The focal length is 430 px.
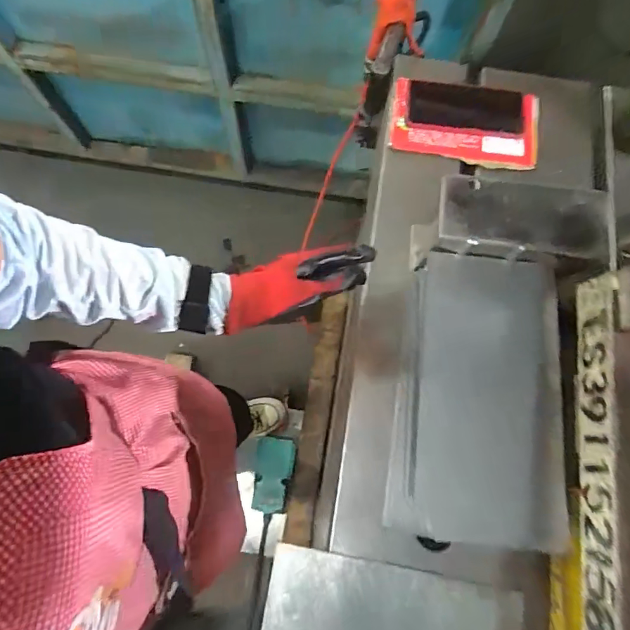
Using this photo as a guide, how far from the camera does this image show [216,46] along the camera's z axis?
100.2 centimetres

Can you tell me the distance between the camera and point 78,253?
13.70 inches

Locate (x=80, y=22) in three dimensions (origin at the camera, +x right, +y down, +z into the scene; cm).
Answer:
(-55.3, -68.9, 97.0)

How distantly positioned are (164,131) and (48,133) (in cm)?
48.5

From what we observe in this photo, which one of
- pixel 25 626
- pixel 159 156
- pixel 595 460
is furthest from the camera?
pixel 159 156

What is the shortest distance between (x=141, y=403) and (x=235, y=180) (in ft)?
4.230

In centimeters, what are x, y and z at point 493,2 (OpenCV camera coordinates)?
(32.4, -57.1, 75.9)

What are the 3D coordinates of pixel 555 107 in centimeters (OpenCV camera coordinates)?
(35.4, -30.7, 62.6)

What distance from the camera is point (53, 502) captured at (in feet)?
0.641

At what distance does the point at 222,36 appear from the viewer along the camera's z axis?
0.973 m

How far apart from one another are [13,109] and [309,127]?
1.022 metres

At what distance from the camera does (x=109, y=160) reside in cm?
157.7

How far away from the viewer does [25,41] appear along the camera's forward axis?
104.8 centimetres

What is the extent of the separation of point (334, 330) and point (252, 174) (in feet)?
2.226

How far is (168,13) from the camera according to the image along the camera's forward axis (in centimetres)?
92.3

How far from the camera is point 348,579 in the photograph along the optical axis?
47.0 cm

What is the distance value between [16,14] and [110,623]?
1274 mm

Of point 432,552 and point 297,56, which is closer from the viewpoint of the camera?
point 432,552

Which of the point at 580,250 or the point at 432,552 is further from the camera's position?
the point at 432,552

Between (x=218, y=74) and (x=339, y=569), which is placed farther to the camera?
(x=218, y=74)

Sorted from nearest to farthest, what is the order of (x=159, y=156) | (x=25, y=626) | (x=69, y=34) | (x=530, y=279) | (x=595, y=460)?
1. (x=25, y=626)
2. (x=595, y=460)
3. (x=530, y=279)
4. (x=69, y=34)
5. (x=159, y=156)

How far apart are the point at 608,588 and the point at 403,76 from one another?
630 mm

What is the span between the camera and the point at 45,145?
153.3 centimetres
